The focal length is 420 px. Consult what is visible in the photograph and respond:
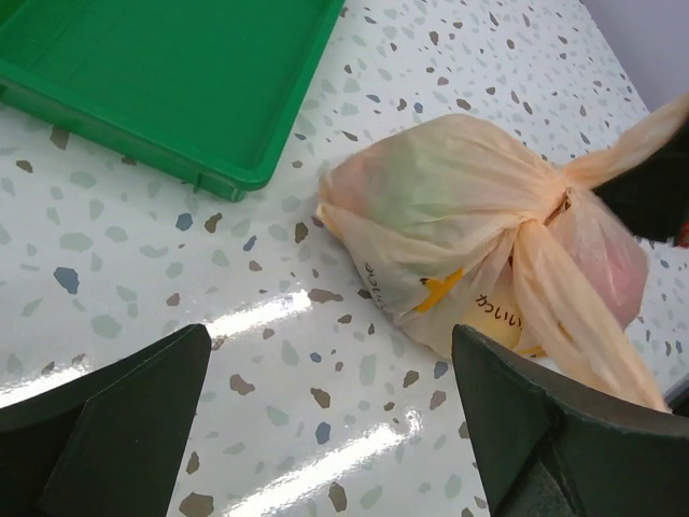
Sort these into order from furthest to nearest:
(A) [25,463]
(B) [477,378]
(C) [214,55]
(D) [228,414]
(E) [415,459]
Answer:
(C) [214,55], (E) [415,459], (D) [228,414], (B) [477,378], (A) [25,463]

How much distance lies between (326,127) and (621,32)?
64.7 cm

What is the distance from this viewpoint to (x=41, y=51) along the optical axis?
1.084ft

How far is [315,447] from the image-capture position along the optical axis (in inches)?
12.26

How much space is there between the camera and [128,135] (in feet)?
0.918

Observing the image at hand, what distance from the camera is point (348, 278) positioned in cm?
37.0

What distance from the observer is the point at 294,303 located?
0.344 meters

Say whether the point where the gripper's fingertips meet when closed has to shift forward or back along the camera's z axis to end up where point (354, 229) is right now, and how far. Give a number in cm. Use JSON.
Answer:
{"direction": "forward", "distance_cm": 17.5}

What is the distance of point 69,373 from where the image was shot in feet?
0.881

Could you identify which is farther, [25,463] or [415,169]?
[415,169]

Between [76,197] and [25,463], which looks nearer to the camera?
[25,463]

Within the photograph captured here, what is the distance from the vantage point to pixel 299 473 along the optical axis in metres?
0.301

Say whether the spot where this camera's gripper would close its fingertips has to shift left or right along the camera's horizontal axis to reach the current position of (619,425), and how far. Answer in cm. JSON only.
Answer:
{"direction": "right", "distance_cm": 4.8}

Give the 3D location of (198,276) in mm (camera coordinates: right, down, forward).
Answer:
(-117, 11, 321)

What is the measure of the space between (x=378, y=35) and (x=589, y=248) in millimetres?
356

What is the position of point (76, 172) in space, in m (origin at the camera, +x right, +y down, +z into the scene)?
(-0.206, -0.067, 0.312)

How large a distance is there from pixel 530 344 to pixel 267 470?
0.707 ft

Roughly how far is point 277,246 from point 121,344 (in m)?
0.137

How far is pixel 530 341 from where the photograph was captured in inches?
12.58

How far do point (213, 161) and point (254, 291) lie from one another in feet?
0.343

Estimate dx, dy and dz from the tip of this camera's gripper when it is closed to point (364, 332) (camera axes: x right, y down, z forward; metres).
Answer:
(0.019, 0.035, 0.210)

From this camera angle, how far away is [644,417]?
70 mm

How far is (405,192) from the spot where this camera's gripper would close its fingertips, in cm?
17.4

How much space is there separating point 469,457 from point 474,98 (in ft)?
1.350

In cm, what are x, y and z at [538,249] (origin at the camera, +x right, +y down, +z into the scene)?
(12.7, -0.9, 28.2)

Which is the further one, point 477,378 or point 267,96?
point 267,96

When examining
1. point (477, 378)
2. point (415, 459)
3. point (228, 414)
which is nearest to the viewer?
point (477, 378)
